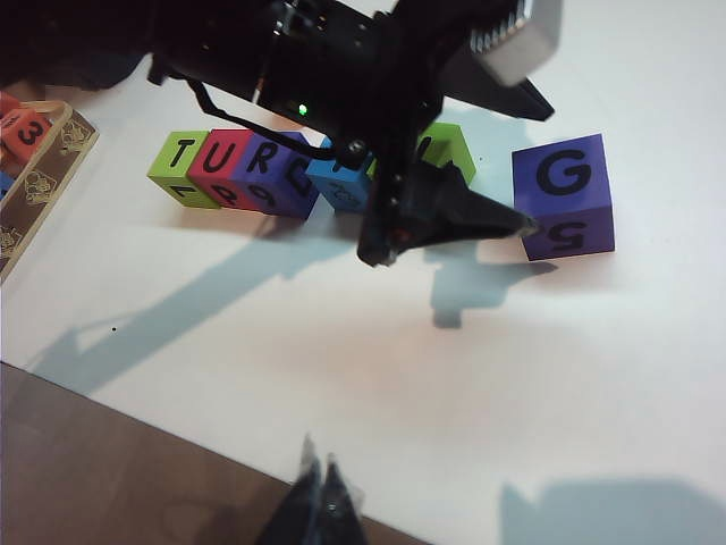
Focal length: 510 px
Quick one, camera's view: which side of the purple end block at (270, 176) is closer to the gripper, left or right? Right.
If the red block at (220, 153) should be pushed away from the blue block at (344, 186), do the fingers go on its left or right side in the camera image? Right.
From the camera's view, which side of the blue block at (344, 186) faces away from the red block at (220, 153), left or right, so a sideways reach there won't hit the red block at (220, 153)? Right.
